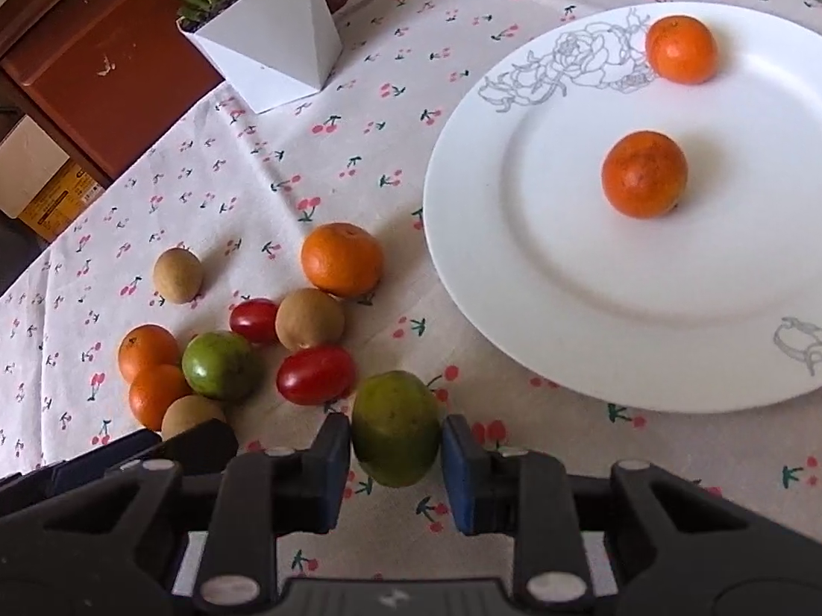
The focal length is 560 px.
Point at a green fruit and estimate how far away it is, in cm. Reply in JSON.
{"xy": [393, 422], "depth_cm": 14.0}
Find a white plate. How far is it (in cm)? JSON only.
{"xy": [791, 261], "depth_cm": 14.8}
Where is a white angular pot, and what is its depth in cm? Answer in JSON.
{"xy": [277, 45], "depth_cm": 31.6}
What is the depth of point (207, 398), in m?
0.216
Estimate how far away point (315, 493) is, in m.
0.094
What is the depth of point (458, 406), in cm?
18.1
